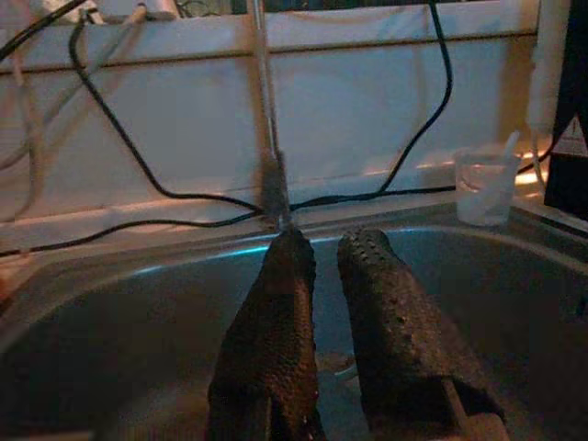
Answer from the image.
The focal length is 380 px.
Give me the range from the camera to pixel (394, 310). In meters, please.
0.064 meters.

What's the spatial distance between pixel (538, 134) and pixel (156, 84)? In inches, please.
17.1 inches.

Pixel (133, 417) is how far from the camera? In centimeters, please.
37.9 centimeters.

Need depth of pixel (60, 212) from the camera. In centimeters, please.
44.4 centimeters.

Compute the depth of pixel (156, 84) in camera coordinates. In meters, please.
0.399 meters.

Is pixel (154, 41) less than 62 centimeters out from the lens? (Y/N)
Y.

